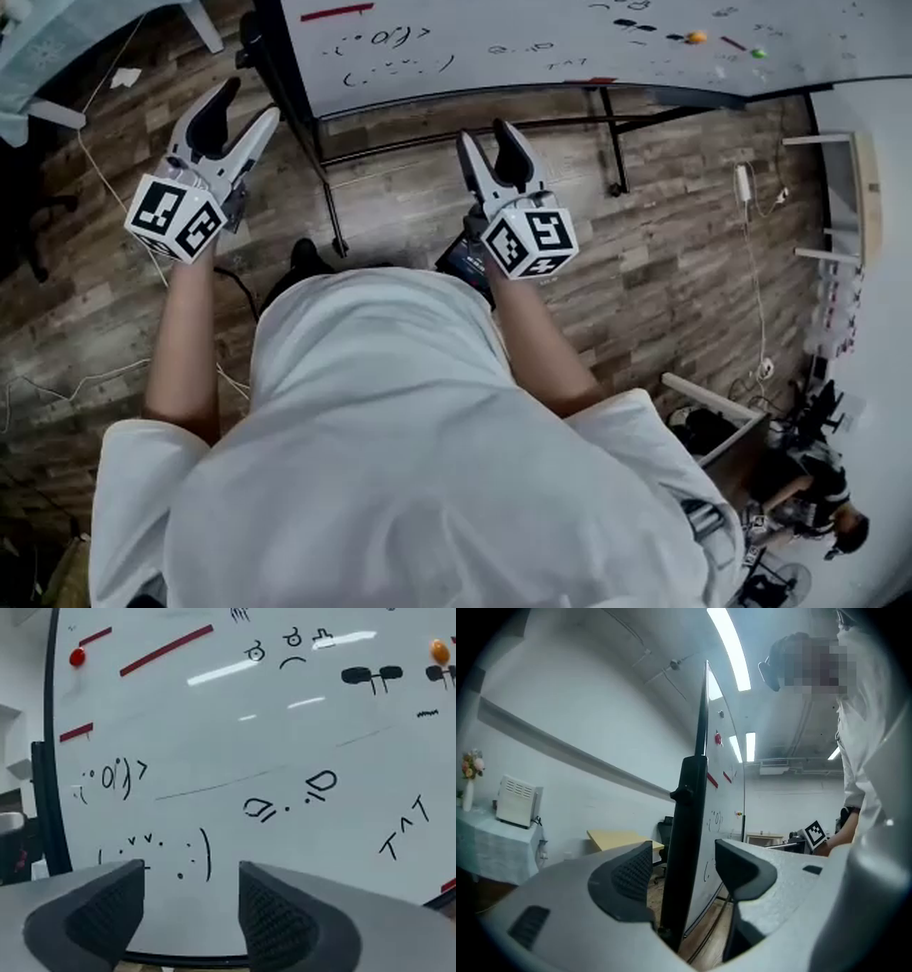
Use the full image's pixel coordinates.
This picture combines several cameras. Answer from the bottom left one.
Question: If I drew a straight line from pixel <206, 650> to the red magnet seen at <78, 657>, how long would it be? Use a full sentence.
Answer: Taking depth into account, pixel <206, 650> and the red magnet seen at <78, 657> are 0.195 m apart.

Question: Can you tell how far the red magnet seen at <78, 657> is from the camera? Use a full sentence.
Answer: The camera sees the red magnet seen at <78, 657> at a depth of 0.214 m.

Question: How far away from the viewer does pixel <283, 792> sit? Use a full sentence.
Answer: The distance between the lens and pixel <283, 792> is 0.203 m.

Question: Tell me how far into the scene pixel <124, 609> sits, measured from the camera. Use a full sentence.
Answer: Pixel <124, 609> sits 0.210 m from the camera.

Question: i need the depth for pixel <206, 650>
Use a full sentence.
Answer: In camera coordinates, pixel <206, 650> has a depth of 0.203 m.

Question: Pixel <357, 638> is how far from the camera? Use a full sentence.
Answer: Looking through the camera, pixel <357, 638> is about 0.189 m away.

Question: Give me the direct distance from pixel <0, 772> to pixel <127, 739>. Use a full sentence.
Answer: Measured point to point, pixel <0, 772> and pixel <127, 739> are 3.077 m apart.

